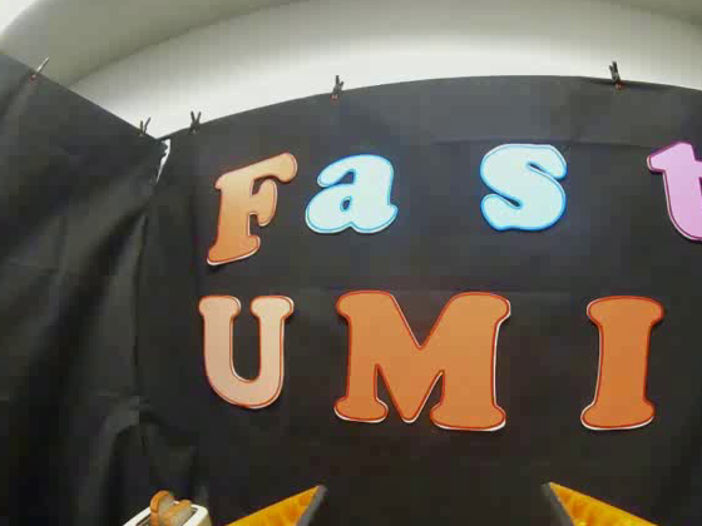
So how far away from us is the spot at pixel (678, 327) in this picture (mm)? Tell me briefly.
Around 609 millimeters.
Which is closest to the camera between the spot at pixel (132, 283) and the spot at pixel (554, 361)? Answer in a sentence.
It's the spot at pixel (554, 361).
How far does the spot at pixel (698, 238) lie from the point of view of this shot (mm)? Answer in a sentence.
The spot at pixel (698, 238) sits about 632 millimeters away.
